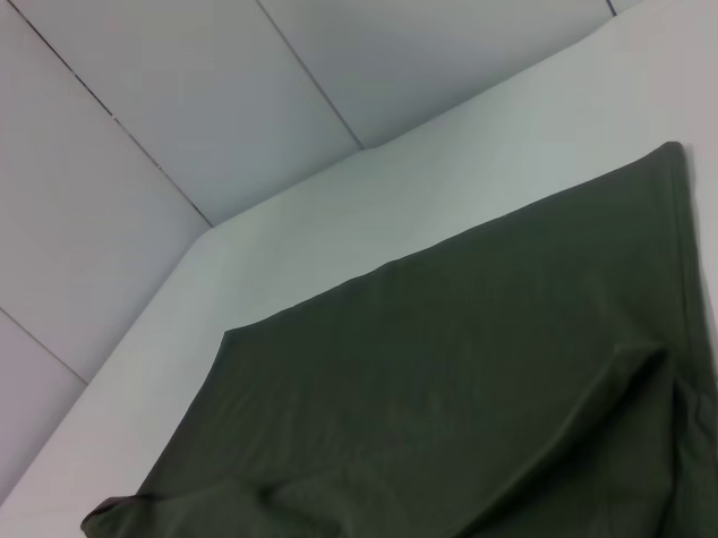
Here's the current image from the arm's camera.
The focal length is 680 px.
Seen from the camera, the shirt at [471, 372] lies at a depth of 49.4cm.
In this image, the depth of the grey panelled wall at [224, 87] is roughly 107.3cm.
From the shirt at [471, 372] to the grey panelled wall at [224, 87] it is 73.9cm.
In camera coordinates, the spot at pixel [372, 186] has a depth of 92.8cm.
The actual distance between the spot at pixel [73, 179] and the spot at pixel [148, 51] is close to 23.8cm.
